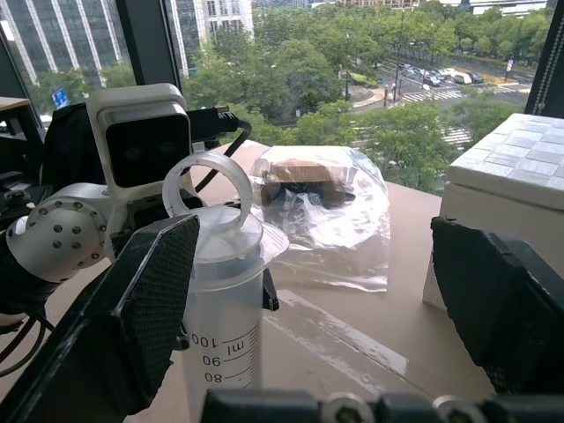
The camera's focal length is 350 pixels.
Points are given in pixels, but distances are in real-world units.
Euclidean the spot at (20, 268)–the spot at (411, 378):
33.3 centimeters
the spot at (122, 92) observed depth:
17.5 centimeters
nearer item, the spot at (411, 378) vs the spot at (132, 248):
the spot at (132, 248)
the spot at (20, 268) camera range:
24.6 centimeters
